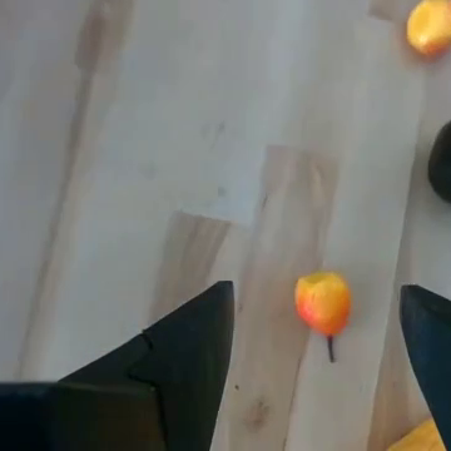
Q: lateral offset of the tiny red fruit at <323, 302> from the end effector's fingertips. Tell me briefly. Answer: Should be 0.4 in to the right.
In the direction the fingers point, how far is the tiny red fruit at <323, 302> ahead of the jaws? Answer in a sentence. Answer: I'd say 3.3 in.
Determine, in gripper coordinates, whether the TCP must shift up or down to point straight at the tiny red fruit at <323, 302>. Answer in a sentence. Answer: Move down.
